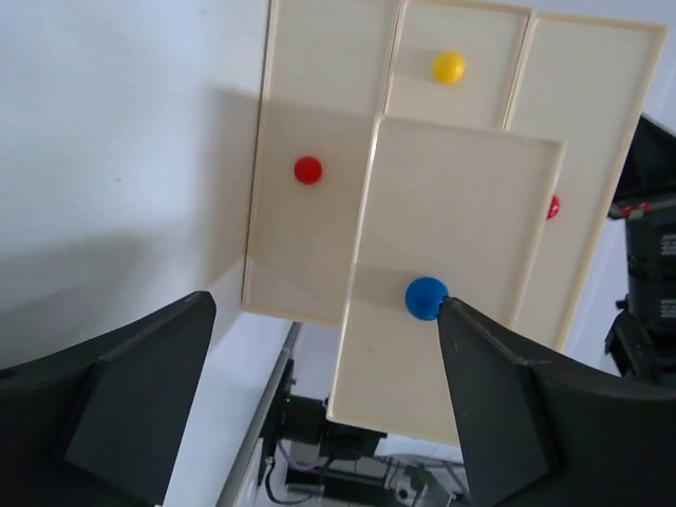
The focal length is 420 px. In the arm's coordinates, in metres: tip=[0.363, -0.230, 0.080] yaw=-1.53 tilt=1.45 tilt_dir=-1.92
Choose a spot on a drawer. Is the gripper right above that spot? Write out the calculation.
Drawer: pixel (484, 32)
Where the gripper would land: (142, 279)
Gap right in the picture ≈ 0.192 m
Gap up in the picture ≈ -0.055 m (measured parallel to the ground, though from here the point appears above the landing spot)
Picture right, in the arm's axes = (cos(yaw), sin(yaw)) = (cos(-1.53), sin(-1.53)) = (0.041, -0.999)
Picture up, in the arm's axes = (-sin(yaw), cos(yaw)) = (0.999, 0.041)
Move = gap right · picture right + gap up · picture up = 0.192 · (0.041, -0.999) + (-0.055) · (0.999, 0.041) = (-0.047, -0.194) m
New position = tip + move = (0.363, -0.230) + (-0.047, -0.194) = (0.316, -0.424) m
Length of the move = √((-0.047)² + (-0.194)²) = 0.200 m
Lined up (within 0.02 m)? 0.200 ≥ 0.02, so no
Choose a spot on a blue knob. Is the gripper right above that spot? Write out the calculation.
Blue knob: pixel (426, 293)
Where the gripper would land: (142, 279)
Gap right in the picture ≈ 0.016 m
Gap up in the picture ≈ -0.029 m
Picture right, in the arm's axes = (cos(yaw), sin(yaw)) = (cos(-1.53), sin(-1.53)) = (0.041, -0.999)
Picture up, in the arm's axes = (-sin(yaw), cos(yaw)) = (0.999, 0.041)
Move = gap right · picture right + gap up · picture up = 0.016 · (0.041, -0.999) + (-0.029) · (0.999, 0.041) = (-0.028, -0.017) m
New position = tip + move = (0.363, -0.230) + (-0.028, -0.017) = (0.335, -0.247) m
Length of the move = √((-0.028)² + (-0.017)²) = 0.033 m
Lined up (within 0.02 m)? 0.033 ≥ 0.02, so no
